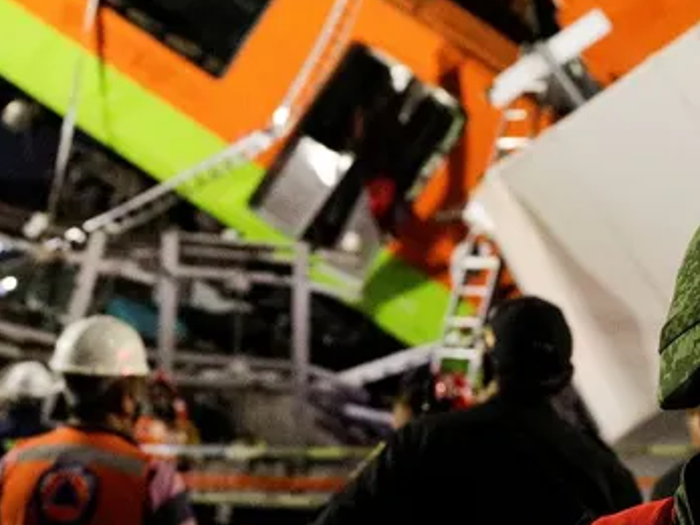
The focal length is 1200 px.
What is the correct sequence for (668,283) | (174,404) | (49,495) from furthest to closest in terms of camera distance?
1. (174,404)
2. (668,283)
3. (49,495)

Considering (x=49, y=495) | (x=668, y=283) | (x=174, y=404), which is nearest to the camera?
(x=49, y=495)

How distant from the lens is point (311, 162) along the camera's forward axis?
9.59 metres

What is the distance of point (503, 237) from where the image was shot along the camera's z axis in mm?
6576

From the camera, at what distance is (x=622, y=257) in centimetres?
631

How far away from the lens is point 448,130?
374 inches

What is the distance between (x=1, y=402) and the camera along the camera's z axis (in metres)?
9.33

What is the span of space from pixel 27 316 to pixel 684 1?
563cm

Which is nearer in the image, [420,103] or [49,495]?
[49,495]

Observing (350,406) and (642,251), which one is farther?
(350,406)

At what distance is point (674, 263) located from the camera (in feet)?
20.5

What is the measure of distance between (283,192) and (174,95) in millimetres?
1205

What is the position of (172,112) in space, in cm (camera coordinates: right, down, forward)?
(-145, -123, 973)

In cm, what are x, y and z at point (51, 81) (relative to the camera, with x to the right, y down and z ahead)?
(-241, -146, 960)

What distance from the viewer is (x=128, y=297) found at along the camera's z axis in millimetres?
10755

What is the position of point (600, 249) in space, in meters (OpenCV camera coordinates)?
(1.32, -0.07, 6.35)

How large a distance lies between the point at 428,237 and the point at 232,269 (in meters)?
1.61

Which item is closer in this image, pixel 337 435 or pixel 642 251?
pixel 642 251

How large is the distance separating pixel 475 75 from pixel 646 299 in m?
3.75

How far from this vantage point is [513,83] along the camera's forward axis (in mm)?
7475

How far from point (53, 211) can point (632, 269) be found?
16.3 feet

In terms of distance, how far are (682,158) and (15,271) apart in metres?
5.47

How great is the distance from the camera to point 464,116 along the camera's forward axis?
9.52 meters
